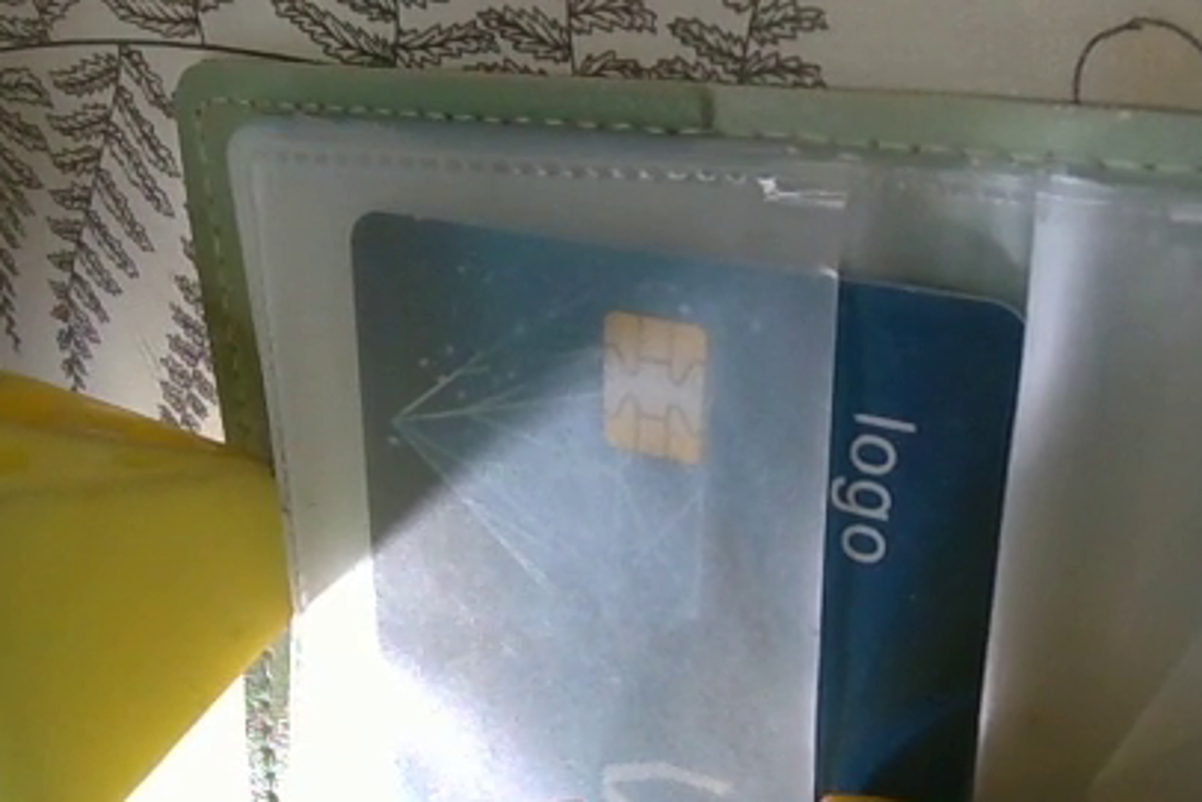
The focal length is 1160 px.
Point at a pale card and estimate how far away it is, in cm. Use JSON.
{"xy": [543, 477], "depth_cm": 10.0}
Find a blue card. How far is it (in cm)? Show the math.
Location: (913, 507)
Edges: (829, 542), (995, 556)
Size in pixels = sqrt((995 - 829)^2 + (556 - 542)^2) = 167 px
Real size ≈ 1.2 cm
Depth = focal length * real size / size in pixels = 1160 * 1.2 / 167 = 8.3 cm
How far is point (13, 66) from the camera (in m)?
0.127
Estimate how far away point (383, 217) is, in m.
0.103
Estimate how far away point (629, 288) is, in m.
0.091
